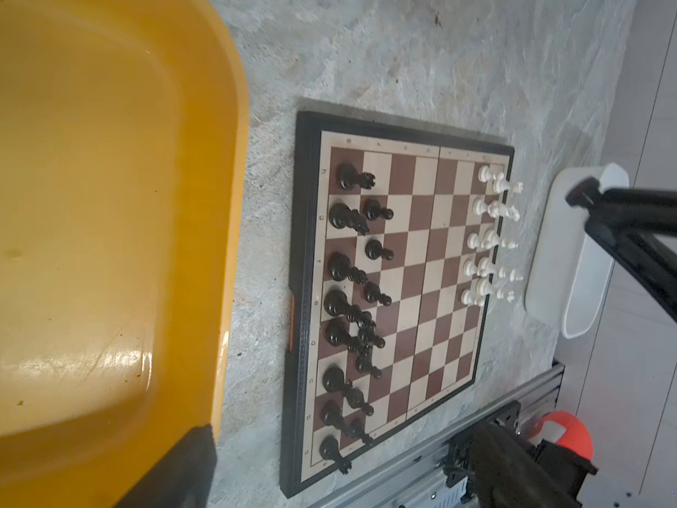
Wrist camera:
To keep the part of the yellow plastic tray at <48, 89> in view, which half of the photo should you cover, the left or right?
right

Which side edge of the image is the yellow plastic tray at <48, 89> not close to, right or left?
right

